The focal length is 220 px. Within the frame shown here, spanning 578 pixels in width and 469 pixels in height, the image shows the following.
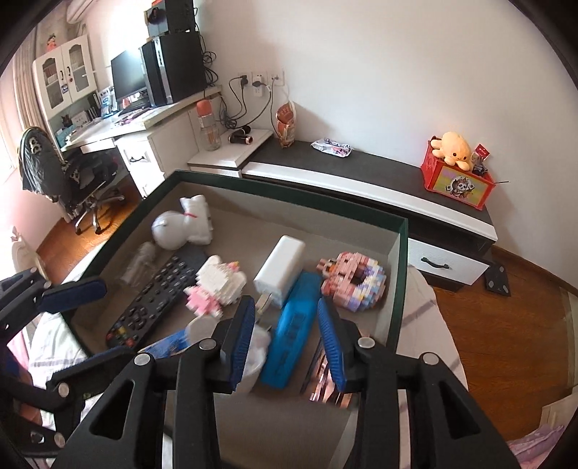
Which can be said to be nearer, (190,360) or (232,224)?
(190,360)

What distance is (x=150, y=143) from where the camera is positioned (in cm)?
71.8

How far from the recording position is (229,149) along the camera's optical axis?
976mm

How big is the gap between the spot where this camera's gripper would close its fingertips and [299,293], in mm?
57

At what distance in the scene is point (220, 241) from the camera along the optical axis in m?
0.25

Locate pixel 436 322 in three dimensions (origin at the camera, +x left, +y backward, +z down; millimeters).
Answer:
(-150, -173, 74)

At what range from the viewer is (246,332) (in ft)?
0.31

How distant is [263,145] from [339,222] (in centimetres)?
99.2

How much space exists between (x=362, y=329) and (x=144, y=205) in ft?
0.88

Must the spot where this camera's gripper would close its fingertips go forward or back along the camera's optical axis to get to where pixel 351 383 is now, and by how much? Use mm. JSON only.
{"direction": "back", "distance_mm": 66}

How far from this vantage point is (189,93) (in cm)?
82.4

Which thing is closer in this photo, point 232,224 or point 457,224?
point 232,224

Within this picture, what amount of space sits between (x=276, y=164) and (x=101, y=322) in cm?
88.7

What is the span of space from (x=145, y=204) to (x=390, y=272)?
276 millimetres

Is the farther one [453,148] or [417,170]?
[417,170]

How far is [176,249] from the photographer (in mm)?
225

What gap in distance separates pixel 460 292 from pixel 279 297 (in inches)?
48.28

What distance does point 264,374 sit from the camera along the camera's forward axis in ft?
0.48

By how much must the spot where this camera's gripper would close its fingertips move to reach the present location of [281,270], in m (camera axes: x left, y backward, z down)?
(0.004, -0.045, -0.018)

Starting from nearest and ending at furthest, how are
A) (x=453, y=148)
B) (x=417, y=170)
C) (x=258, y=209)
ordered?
(x=258, y=209)
(x=453, y=148)
(x=417, y=170)

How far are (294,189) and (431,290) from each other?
0.18 metres

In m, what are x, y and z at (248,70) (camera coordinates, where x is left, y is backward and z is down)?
(0.182, -0.855, -0.893)

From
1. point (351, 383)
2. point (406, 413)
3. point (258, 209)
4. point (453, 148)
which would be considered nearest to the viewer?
point (351, 383)

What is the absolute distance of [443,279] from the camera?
89.6 centimetres

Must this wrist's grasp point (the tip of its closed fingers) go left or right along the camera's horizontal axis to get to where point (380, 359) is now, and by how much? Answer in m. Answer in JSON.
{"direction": "right", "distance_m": 0.033}

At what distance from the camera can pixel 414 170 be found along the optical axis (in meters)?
0.90

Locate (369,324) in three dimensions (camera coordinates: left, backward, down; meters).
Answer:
(-0.074, -0.177, 0.068)
